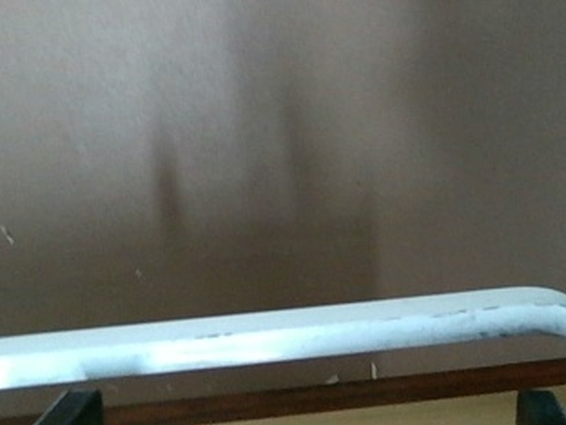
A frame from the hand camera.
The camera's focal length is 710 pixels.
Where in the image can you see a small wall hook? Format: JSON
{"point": null}
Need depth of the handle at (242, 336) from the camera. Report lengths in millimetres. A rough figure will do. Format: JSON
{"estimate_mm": 155}
